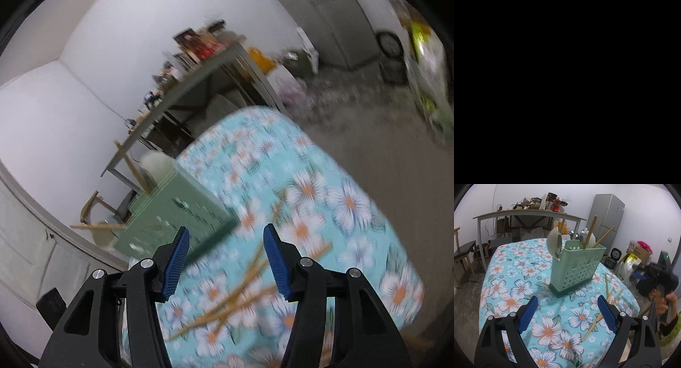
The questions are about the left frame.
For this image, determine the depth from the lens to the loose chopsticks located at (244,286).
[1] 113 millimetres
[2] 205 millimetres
2
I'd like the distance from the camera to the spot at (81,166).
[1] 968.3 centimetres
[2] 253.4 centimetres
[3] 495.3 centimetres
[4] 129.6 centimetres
4
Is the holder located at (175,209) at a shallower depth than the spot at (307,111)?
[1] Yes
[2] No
1
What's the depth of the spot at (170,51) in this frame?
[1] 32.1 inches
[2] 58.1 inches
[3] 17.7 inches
2
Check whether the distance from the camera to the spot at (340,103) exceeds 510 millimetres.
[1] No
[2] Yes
2
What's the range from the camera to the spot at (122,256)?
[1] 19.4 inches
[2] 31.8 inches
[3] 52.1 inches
3
